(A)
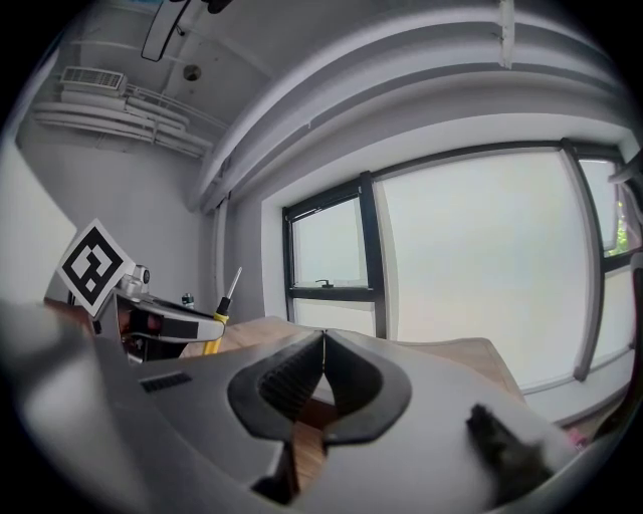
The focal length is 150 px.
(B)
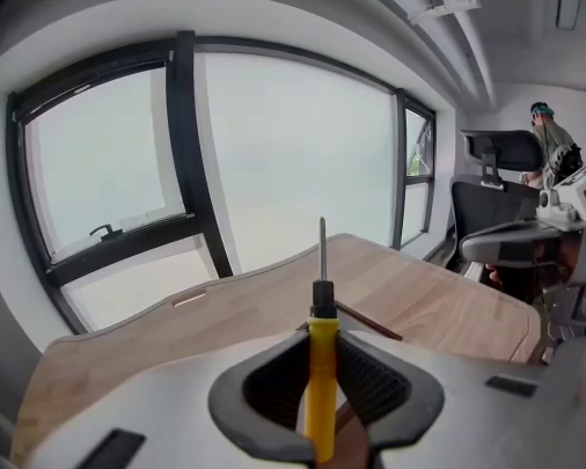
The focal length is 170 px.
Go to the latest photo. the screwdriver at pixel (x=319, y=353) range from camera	0.1 m
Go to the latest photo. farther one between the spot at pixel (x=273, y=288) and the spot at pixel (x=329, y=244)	the spot at pixel (x=329, y=244)
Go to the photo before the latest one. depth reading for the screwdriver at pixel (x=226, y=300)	0.2 m
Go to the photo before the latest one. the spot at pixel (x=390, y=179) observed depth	1.0 m
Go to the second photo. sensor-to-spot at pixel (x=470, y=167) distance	1.4 m
